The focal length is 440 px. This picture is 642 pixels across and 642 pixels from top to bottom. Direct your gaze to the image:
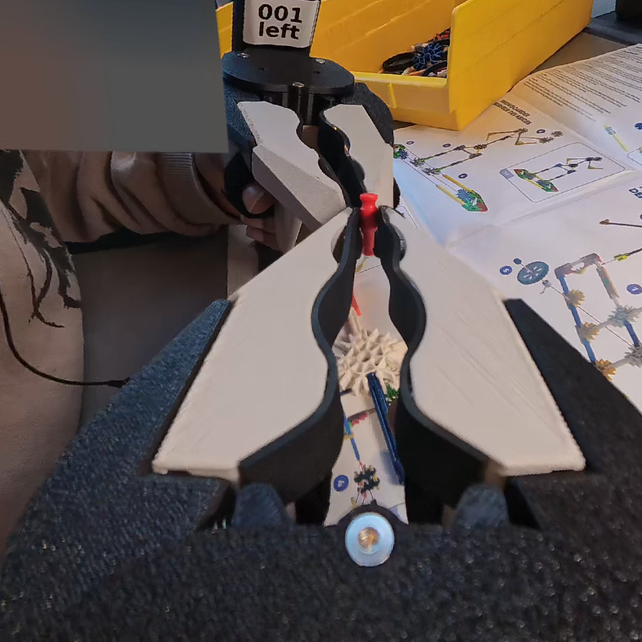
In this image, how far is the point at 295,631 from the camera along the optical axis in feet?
0.17

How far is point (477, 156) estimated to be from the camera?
324 mm

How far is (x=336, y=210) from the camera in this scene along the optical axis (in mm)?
158

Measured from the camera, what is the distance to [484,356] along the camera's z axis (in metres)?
0.08

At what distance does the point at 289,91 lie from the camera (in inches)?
8.29

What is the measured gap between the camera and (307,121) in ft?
0.73

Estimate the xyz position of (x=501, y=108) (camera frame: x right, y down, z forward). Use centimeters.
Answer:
(16.6, -19.7, 36.2)

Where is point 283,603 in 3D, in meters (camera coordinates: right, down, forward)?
(-0.003, 0.029, 0.052)

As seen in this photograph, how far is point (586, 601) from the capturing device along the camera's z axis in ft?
0.16

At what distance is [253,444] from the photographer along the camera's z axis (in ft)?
0.23

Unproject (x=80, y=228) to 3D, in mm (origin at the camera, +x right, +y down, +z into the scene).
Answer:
(-201, -83, 393)

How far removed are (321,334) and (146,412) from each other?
3.2 cm

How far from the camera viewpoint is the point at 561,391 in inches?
2.86
